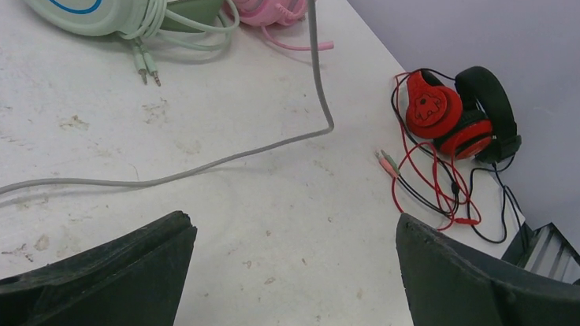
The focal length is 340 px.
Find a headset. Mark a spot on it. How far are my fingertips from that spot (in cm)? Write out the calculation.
Where the fingertips would meet: pixel (291, 218), depth ≈ 14.9 cm
Headset: pixel (461, 116), depth ≈ 51.5 cm
Ahead = object depth - fingertip depth = 51.5 - 14.9 = 36.6 cm
Right of the fingertips ≈ 24.6 cm
Down from the fingertips ≈ -11.2 cm
Total distance = sqrt(ahead^2 + right^2 + down^2) = sqrt(36.6^2 + 24.6^2 + (-11.2)^2) = 45.5 cm
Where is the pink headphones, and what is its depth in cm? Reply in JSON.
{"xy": [269, 5], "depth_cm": 43.2}
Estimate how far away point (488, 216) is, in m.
0.54
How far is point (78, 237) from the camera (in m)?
0.24
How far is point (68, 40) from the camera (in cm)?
31.8
